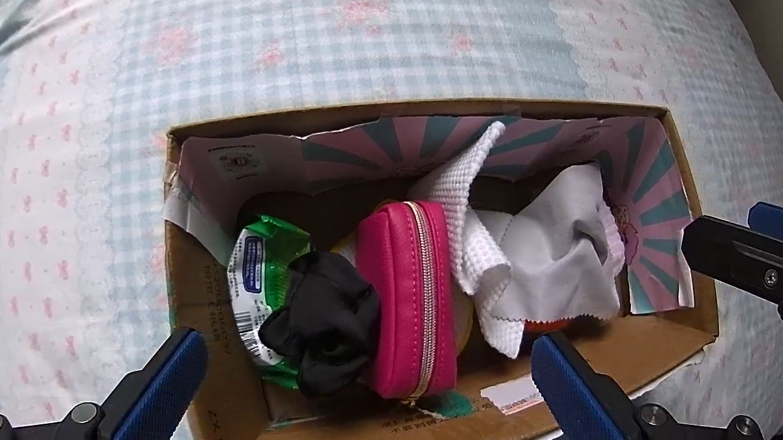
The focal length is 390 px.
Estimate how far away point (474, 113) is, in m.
0.192
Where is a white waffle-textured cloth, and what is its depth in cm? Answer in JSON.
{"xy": [473, 246], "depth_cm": 18.4}
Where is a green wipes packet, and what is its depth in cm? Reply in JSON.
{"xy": [261, 278], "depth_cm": 20.3}
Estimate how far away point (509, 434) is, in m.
0.155
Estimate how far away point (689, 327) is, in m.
0.198
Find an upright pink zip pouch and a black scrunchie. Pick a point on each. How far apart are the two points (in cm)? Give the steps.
Upright pink zip pouch: at (410, 300), depth ≈ 17.3 cm
Black scrunchie: at (326, 326), depth ≈ 16.0 cm
Offset across the image ≈ 3.8 cm
Depth offset = 17.3 - 16.0 = 1.3 cm
Total distance = √(offset across the image² + depth offset²) = √(3.8² + 1.3²) = 4.0 cm
